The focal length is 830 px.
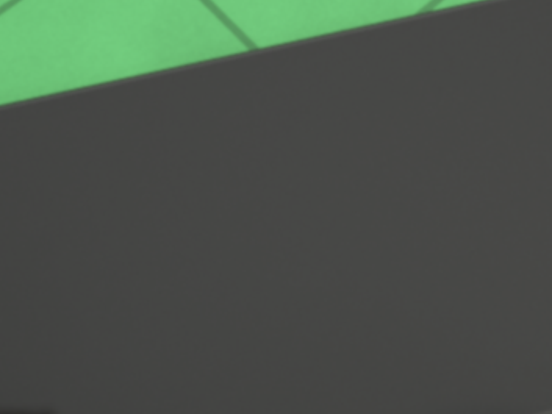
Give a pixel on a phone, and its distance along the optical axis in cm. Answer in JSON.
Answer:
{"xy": [321, 256], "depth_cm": 13.3}

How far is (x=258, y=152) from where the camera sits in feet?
0.461

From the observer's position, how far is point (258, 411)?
12.7 cm

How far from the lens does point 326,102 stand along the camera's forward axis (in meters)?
0.142

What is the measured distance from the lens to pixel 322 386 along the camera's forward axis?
12.7cm

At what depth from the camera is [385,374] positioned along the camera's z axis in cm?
12.6

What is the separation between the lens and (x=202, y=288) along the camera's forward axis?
134mm

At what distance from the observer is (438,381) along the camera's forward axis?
12.5cm
